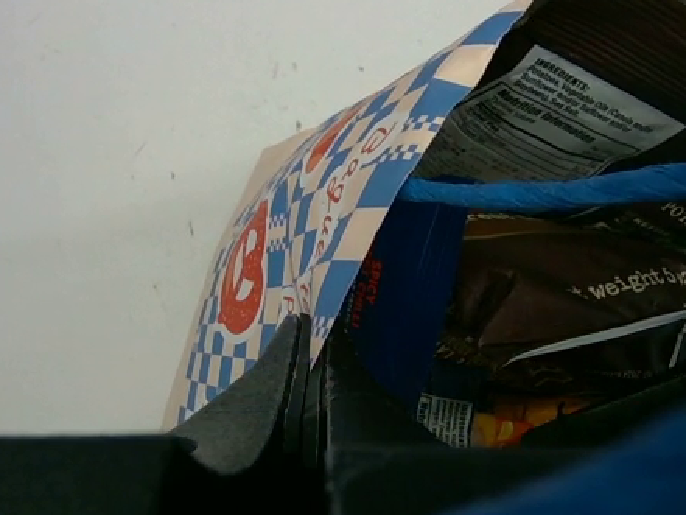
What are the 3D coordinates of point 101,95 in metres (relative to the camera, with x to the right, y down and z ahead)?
(-0.201, -0.135, 0.503)

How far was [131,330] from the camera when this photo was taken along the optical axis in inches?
17.72

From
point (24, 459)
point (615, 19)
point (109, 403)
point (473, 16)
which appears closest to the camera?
point (24, 459)

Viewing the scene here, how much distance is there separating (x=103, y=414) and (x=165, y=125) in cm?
22.9

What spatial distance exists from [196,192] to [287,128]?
0.09 metres

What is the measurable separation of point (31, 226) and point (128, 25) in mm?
189

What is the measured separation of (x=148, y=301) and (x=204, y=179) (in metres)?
0.10

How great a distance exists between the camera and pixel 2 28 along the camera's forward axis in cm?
52.8

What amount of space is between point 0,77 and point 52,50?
4.9cm

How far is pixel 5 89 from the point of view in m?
0.51

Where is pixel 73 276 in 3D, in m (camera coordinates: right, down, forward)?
(-0.207, 0.014, 0.465)

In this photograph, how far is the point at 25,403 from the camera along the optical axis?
0.44 metres

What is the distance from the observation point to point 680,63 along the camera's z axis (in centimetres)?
17.2

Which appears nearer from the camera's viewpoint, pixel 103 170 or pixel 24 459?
pixel 24 459

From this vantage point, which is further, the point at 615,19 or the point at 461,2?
the point at 461,2

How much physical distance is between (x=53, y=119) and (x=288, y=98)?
0.20 metres

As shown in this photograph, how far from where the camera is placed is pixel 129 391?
0.44 meters

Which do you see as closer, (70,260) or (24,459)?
(24,459)

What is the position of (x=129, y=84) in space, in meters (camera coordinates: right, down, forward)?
(-0.178, -0.144, 0.503)

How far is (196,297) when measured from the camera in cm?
45.0

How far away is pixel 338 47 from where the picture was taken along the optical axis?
496 mm

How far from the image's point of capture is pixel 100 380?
443mm

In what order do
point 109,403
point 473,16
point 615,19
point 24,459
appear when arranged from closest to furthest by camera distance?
point 24,459, point 615,19, point 109,403, point 473,16
